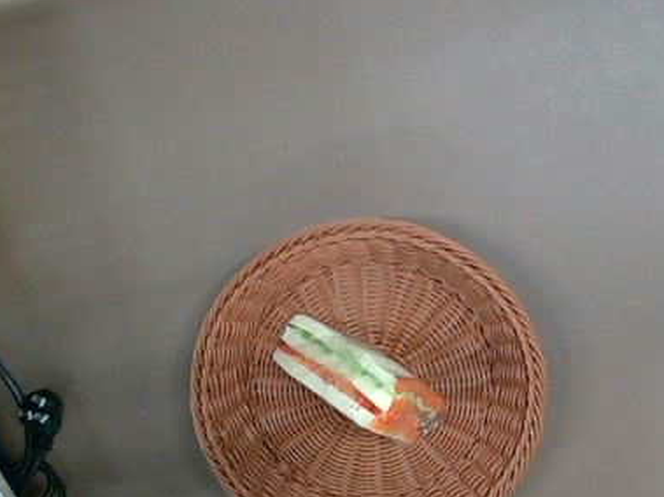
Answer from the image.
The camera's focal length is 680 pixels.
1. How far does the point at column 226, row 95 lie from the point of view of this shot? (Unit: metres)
~0.597 metres
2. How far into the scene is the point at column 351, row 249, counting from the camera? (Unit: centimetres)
~56.4 centimetres
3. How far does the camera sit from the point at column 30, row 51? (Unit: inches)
~24.0 inches
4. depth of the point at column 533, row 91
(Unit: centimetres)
~57.4 centimetres
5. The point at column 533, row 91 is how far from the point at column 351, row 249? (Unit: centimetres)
~20.2 centimetres
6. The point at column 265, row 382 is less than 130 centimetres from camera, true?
yes
